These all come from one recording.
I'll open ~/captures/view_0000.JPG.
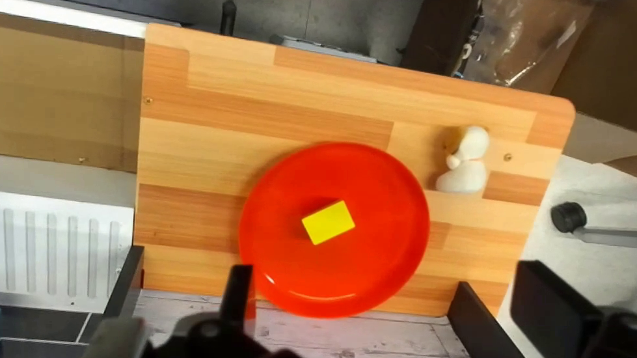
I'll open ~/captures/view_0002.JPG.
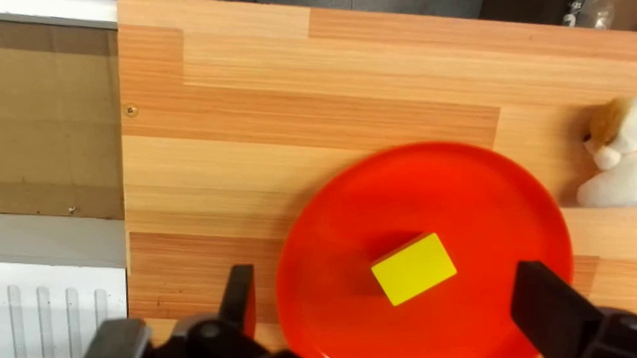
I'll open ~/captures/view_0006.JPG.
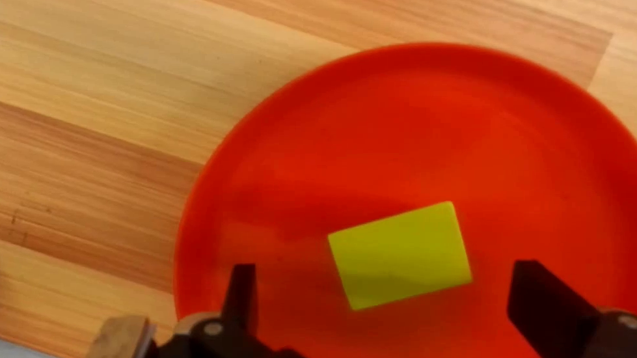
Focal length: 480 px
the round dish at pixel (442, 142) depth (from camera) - 0.187 m
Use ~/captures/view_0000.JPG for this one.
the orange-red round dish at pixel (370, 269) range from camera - 0.490 m
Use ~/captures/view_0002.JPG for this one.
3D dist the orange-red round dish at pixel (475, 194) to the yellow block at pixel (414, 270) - 0.062 m
